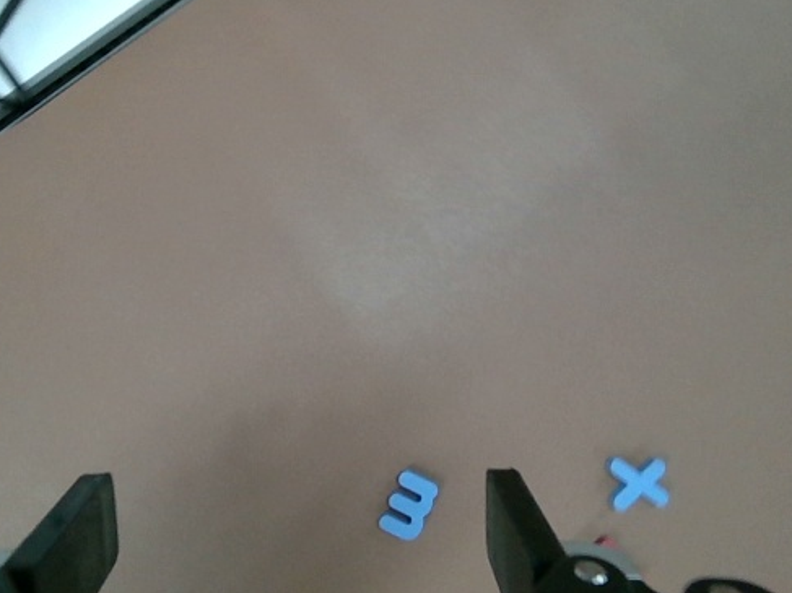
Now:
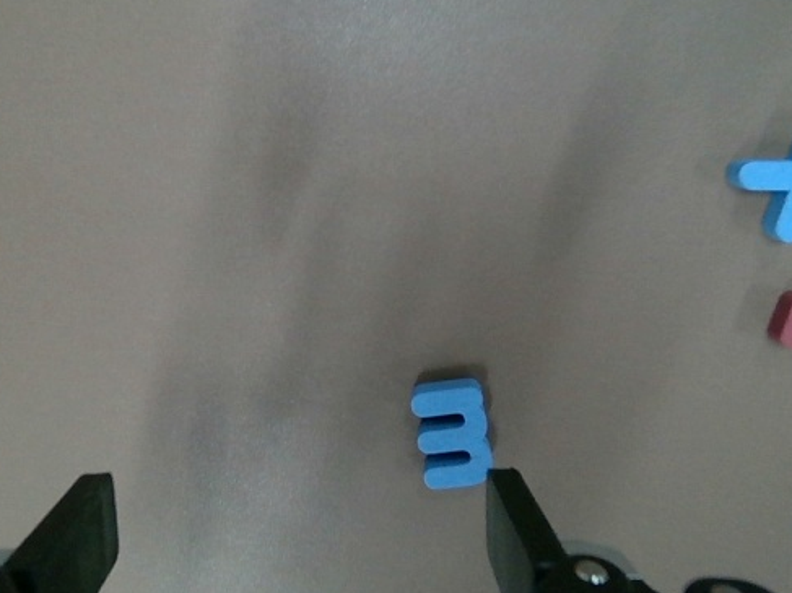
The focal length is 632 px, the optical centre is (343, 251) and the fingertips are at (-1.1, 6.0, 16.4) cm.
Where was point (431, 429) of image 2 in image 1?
[401, 495]
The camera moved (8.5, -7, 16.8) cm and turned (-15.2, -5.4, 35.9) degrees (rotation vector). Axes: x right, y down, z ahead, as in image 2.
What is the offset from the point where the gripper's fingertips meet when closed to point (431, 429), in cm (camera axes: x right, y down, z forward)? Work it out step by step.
In image 1: (401, 495)
Lens distortion: small
Corrected for the turn = (401, 495) rotated by (15.2, 5.4, -35.9) degrees = (533, 236)
Shift in y = 236 - 429 = -193 px
Pixels from centre = 236 - 251 = -15 px
Depth = (focal length × move down - pixels from centre × move ahead) / shift = (632 × (-7) - (-15) × 16.8) / (-193) = (-4424 - (-252)) / (-193) = -4172 / (-193) = 21.6 cm
Right of the camera = (x - centre x) × depth / focal length = (431 - 343) × 21.6 / 632 = 3.0 cm
Down from the camera = (y - centre y) × depth / focal length = (429 - 251) × 21.6 / 632 = 6.1 cm
From the fingertips = (right, down, depth) - fingertips = (3.0, 6.1, 21.6) - (-1.1, 6.0, 16.4) = (4.1, 0.1, 5.2) cm
Is that point where the fingertips would close? no
